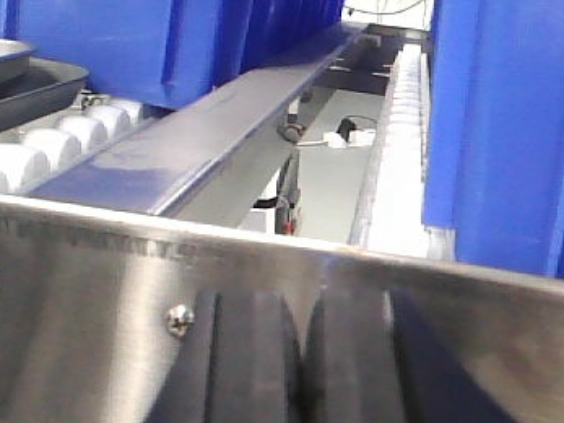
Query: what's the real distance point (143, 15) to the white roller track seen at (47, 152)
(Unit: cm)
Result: around 13.0 centimetres
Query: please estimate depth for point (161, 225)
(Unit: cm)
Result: around 21.4 centimetres
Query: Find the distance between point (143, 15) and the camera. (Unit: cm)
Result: around 46.1 centimetres
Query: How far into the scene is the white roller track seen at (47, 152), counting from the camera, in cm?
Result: around 36.7 centimetres
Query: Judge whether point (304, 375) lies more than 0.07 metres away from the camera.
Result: yes
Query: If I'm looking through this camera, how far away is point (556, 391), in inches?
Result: around 7.8 inches
